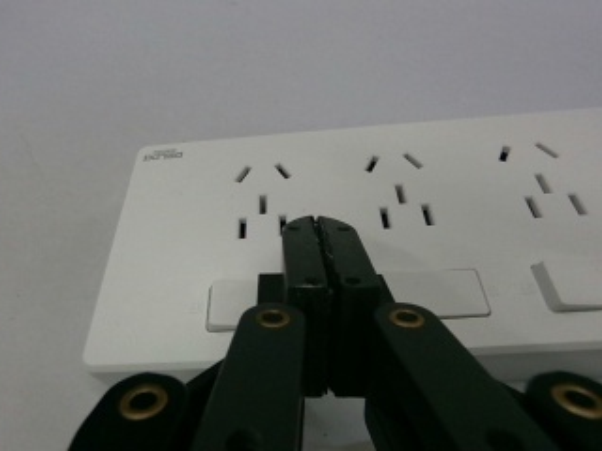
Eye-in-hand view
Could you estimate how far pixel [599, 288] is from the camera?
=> About 0.106 meters
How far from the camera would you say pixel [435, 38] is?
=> About 0.226 meters
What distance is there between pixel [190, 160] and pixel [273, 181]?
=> About 0.033 meters
